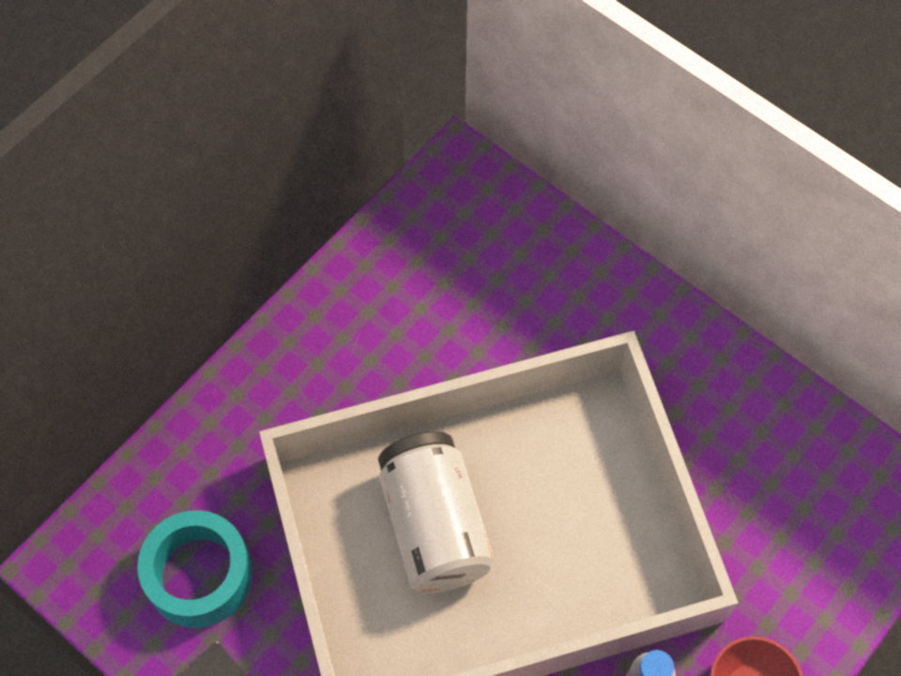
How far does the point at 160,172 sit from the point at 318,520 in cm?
38.9

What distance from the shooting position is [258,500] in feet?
4.938

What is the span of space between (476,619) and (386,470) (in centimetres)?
17.4

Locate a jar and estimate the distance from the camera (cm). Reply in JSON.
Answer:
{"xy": [434, 513], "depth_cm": 140.6}

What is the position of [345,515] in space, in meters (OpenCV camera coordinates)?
(-0.108, 0.184, 1.495)

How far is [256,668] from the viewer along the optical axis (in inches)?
56.36

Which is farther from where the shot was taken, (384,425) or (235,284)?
(235,284)

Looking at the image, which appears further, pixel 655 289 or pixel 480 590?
pixel 655 289

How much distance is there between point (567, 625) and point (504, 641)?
0.065 metres

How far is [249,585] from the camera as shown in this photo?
1458 mm

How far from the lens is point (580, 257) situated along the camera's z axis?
5.336ft

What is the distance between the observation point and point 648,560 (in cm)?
147.5

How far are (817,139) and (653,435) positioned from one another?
0.347 m

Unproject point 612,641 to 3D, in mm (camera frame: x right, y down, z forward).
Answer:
(154, 289, 1376)

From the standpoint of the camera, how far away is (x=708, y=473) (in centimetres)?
151.8

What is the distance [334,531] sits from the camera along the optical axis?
4.881 feet

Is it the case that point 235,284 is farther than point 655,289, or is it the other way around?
point 235,284

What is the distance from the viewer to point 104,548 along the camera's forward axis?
148.3 centimetres
